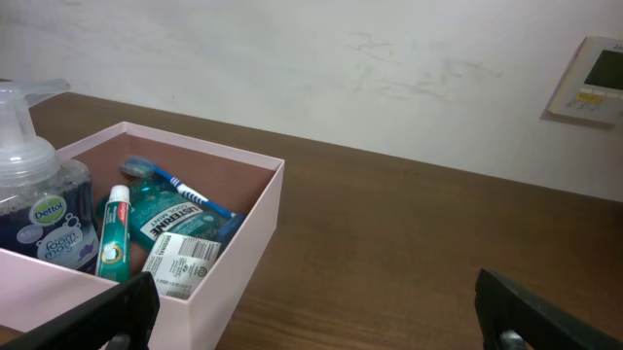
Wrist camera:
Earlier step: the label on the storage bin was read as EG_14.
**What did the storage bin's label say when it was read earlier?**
EG_14

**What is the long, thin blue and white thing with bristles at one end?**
It is a toothbrush.

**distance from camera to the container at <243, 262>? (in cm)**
Around 27.0 cm.

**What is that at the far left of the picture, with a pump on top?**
A Dettol foam soap bottle

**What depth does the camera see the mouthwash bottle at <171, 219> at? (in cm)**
I'd estimate 31.2 cm.

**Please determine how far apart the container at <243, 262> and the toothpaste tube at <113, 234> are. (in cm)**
12.2 cm or so.

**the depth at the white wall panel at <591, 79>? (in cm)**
Approximately 50.5 cm.

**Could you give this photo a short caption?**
A pink box of toiletries sits on a brown wooden surface beside a pale wall.

